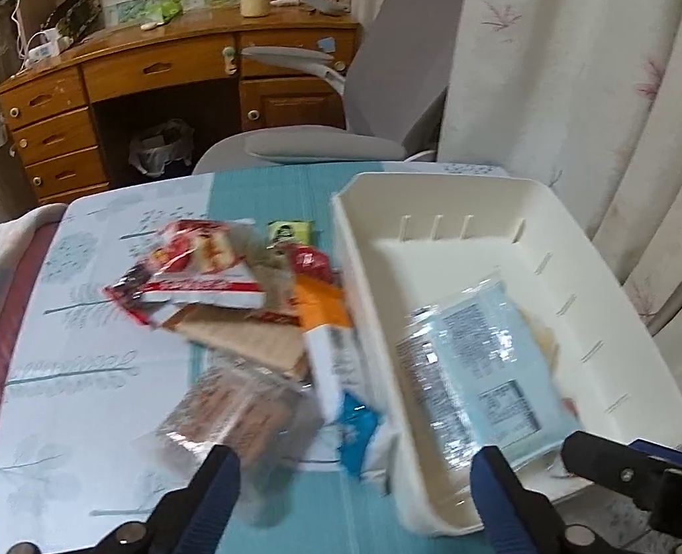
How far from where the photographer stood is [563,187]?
0.466 metres

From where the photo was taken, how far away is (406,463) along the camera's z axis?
0.209 m

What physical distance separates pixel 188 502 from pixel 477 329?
0.259m

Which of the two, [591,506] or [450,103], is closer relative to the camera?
[591,506]

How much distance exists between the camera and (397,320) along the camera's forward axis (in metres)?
0.373

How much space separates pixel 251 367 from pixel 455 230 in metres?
0.276

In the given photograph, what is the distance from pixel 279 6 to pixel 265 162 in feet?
3.456

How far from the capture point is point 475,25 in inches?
18.13

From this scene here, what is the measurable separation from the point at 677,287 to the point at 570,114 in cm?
27.1

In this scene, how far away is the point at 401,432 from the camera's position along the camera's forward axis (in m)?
0.221

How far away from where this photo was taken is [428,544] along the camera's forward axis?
0.780 feet

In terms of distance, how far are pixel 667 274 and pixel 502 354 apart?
0.203 metres

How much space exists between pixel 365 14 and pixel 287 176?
841 millimetres

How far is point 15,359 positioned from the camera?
317mm

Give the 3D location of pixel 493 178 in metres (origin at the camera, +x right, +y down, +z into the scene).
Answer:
(0.162, -0.111, 0.411)

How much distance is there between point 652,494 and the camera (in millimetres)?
95

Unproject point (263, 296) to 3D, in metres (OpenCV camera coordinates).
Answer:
(-0.062, 0.015, 0.321)

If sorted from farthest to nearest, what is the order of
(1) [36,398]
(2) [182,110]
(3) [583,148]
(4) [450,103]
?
1. (2) [182,110]
2. (4) [450,103]
3. (3) [583,148]
4. (1) [36,398]

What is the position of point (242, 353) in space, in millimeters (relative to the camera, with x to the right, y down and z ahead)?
(-78, 58, 311)

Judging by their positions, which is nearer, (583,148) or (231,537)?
(231,537)

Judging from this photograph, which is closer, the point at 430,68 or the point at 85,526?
the point at 85,526

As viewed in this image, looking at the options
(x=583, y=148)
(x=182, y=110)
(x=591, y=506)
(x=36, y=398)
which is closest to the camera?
(x=591, y=506)

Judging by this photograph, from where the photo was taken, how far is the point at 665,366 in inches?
10.14
